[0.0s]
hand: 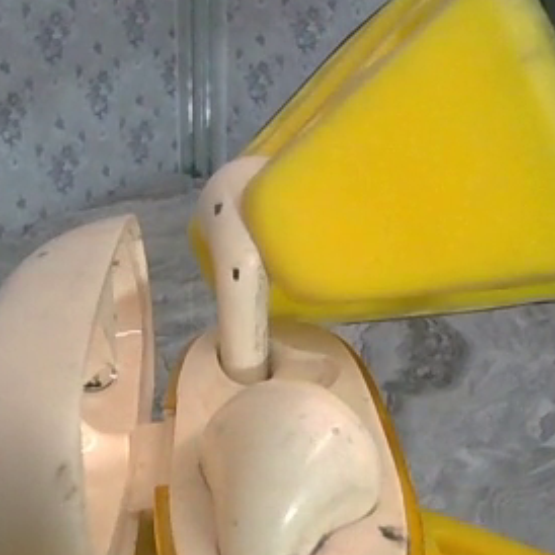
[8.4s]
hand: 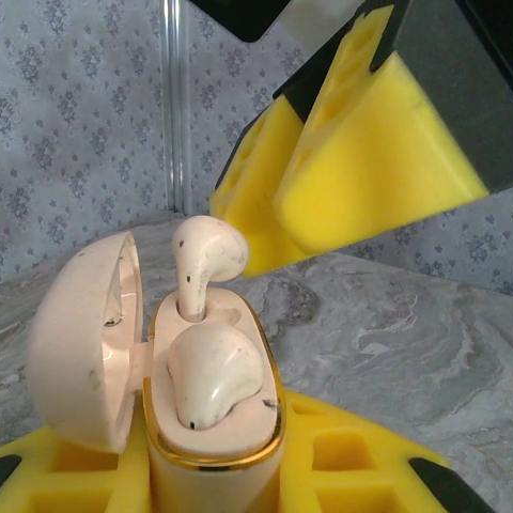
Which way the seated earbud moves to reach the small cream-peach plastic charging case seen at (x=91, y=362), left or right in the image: left.
